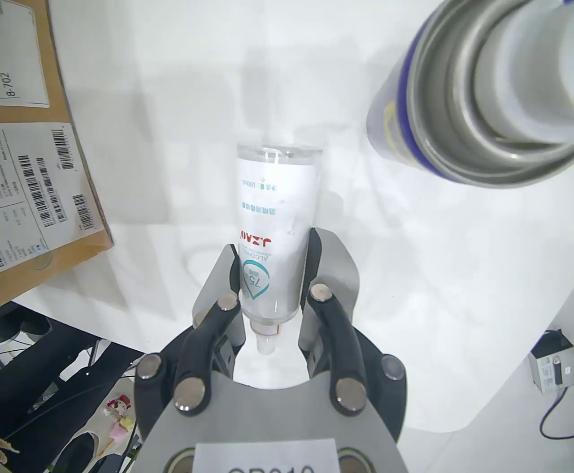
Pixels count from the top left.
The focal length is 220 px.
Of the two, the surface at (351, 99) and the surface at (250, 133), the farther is the surface at (250, 133).
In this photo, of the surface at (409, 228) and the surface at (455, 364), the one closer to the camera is the surface at (409, 228).
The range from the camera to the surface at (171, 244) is 199 mm.
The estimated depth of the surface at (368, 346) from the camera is 76 mm.
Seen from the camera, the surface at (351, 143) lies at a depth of 125 mm.
